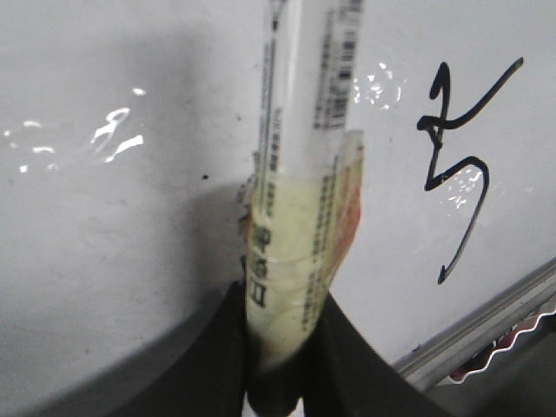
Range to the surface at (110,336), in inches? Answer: 4.4 in.
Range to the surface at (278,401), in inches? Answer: 3.8 in.
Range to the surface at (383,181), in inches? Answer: 6.1 in.
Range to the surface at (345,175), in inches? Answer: 3.7 in.
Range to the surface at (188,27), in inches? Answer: 4.1 in.
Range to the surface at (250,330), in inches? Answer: 3.4 in.
